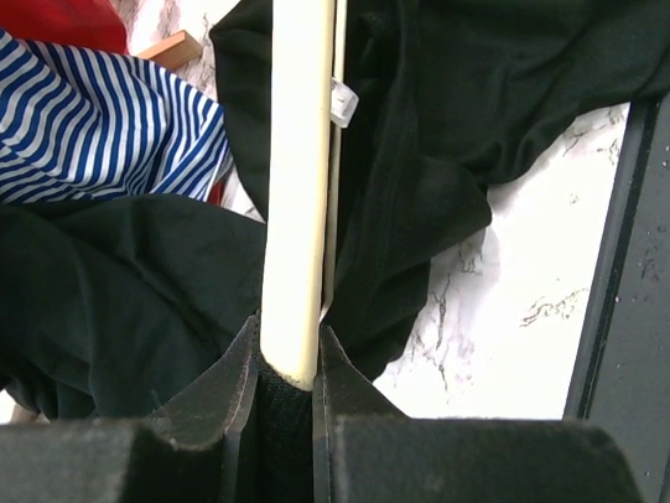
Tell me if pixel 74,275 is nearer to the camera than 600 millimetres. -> yes
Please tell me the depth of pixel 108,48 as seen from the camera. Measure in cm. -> Somewhere near 35.9 centimetres.
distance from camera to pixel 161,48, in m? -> The camera is 0.432 metres from pixel 161,48.
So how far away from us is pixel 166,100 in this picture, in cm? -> Pixel 166,100 sits about 38.3 centimetres away.
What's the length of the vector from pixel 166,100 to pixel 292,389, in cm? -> approx 34.7 centimetres
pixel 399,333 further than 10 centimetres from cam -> yes
